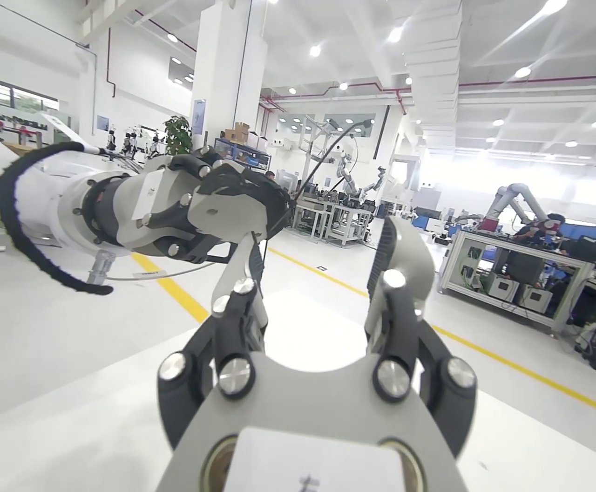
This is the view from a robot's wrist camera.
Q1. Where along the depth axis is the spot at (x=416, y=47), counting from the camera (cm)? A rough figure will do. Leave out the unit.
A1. 394

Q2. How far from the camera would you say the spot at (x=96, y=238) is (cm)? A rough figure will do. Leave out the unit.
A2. 17

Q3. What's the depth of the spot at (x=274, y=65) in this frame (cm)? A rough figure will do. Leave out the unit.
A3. 574

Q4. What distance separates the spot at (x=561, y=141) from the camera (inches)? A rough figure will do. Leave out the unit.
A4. 202

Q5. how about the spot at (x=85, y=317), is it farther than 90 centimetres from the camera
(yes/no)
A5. yes

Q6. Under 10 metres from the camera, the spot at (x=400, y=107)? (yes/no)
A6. yes

